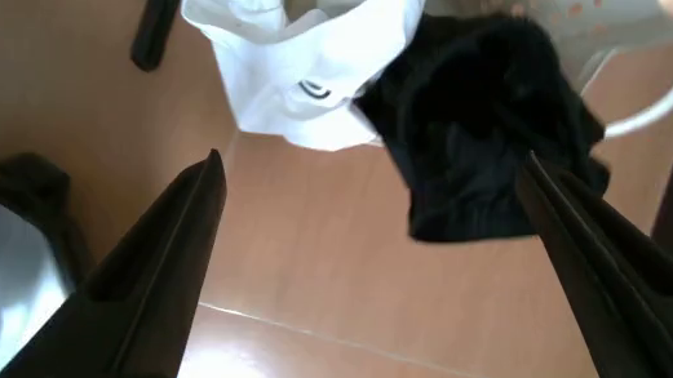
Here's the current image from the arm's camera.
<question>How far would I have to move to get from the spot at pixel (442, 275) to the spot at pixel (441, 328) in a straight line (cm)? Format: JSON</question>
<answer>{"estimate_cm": 10}</answer>
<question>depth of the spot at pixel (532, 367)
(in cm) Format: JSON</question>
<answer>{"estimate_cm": 79}</answer>
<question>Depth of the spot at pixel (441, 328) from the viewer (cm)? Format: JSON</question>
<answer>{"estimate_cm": 75}</answer>
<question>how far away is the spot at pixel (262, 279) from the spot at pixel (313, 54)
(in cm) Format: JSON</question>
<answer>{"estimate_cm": 45}</answer>
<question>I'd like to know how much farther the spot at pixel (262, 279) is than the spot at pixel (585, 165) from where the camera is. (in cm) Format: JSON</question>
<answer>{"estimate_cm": 35}</answer>
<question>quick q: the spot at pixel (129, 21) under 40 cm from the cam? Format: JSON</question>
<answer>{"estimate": false}</answer>
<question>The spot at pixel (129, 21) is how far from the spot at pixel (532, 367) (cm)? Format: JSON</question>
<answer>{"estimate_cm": 94}</answer>
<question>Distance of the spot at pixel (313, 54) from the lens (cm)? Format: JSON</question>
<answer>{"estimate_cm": 35}</answer>
